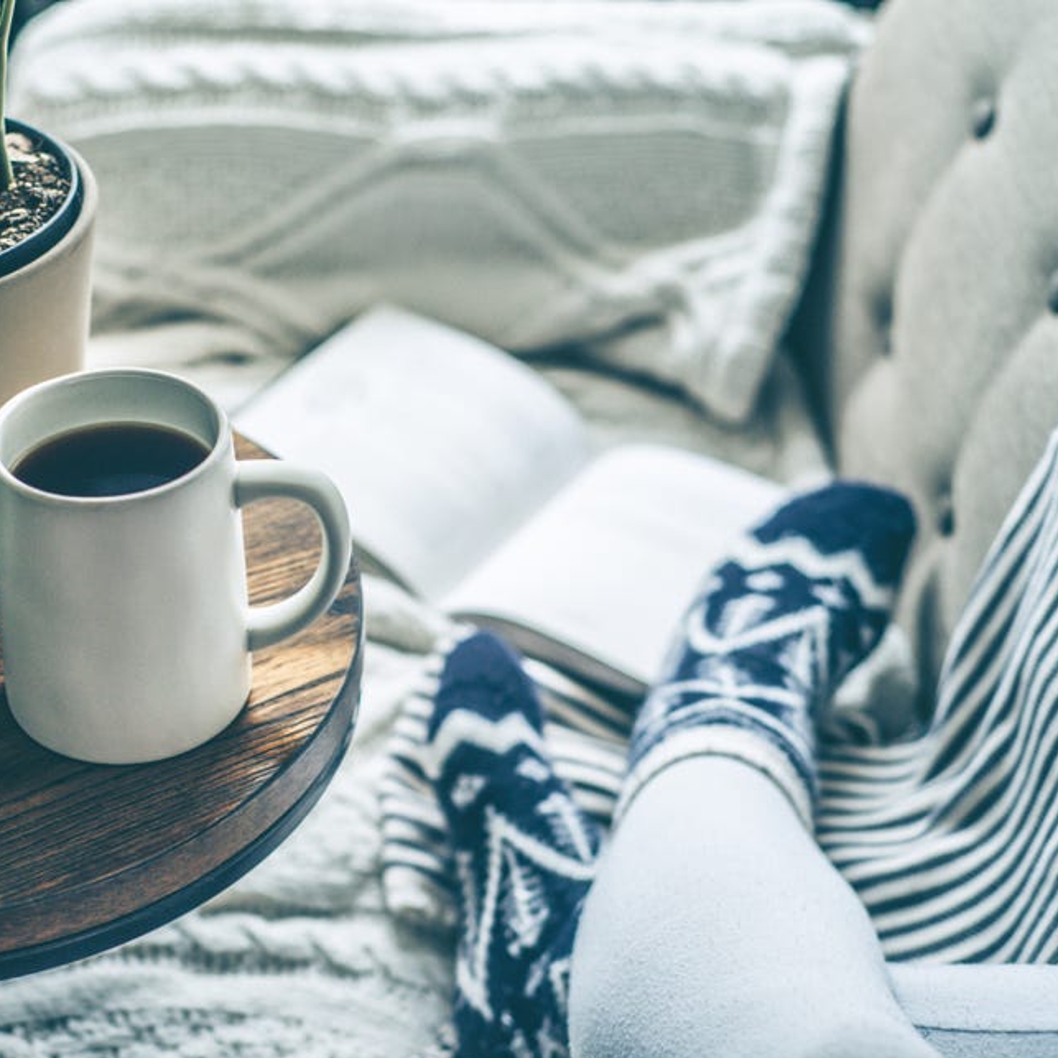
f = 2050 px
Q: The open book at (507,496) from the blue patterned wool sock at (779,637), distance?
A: 0.218 meters
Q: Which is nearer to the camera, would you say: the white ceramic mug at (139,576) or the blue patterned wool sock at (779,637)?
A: the white ceramic mug
